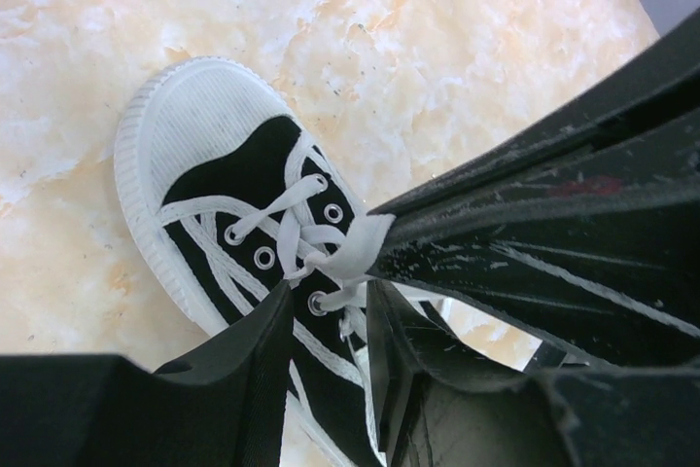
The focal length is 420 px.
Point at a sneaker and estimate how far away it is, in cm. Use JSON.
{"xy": [240, 204], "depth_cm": 17.5}
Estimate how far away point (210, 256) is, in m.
0.169
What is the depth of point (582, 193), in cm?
7.8
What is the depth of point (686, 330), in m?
0.086
